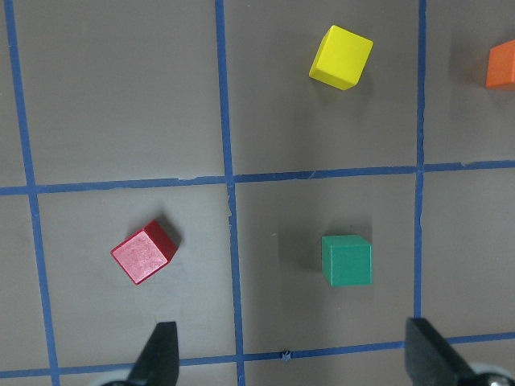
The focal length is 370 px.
Which side of the frame, right or left, would you cut away to lose the red block @ (149,249) while keeping the yellow block @ (344,51)? -> Left.
Is the right half of the image free of the green block @ (346,253)? -> No.
Scanning the photo from its left edge to its right, does the centre come before or after the green block @ (346,253)? -> Before.
Turn the picture a quarter turn clockwise: would the red block @ (149,249) be below or above the yellow block @ (344,51)? -> Above.
